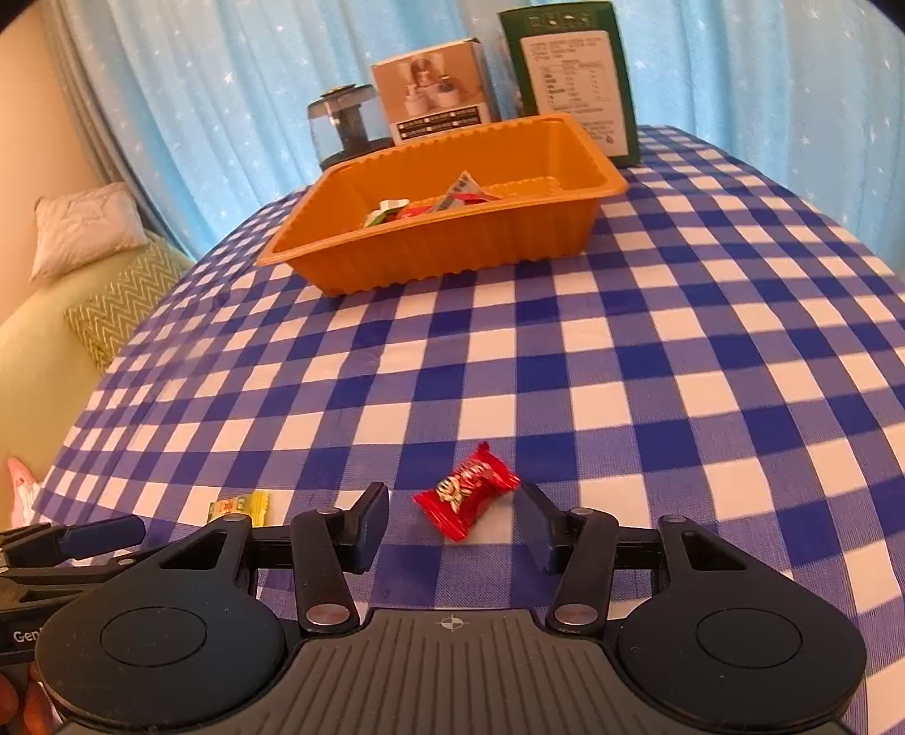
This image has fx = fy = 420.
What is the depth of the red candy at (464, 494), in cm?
17.0
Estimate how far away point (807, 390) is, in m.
0.16
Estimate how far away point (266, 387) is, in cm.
28.0
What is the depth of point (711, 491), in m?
0.15
